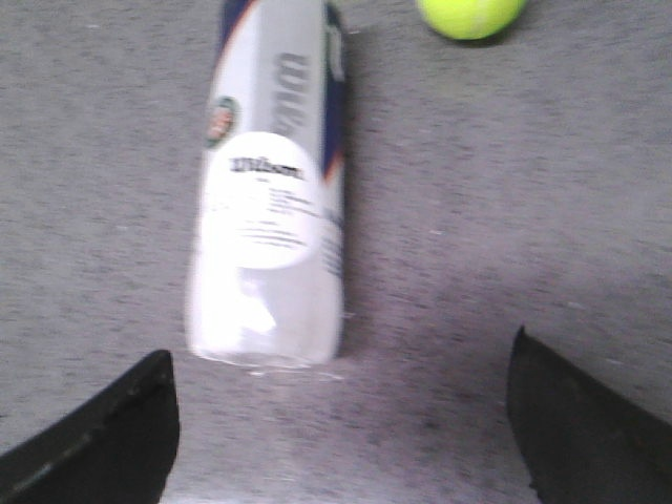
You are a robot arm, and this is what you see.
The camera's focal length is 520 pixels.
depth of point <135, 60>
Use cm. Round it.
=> 38 cm.
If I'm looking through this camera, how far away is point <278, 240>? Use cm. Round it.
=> 24 cm.
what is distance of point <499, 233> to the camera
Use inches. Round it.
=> Roughly 12 in from the viewpoint.
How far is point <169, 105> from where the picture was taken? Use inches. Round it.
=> Maybe 14 in.
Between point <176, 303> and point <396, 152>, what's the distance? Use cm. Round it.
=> Roughly 16 cm.
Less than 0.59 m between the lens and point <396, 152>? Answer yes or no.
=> Yes
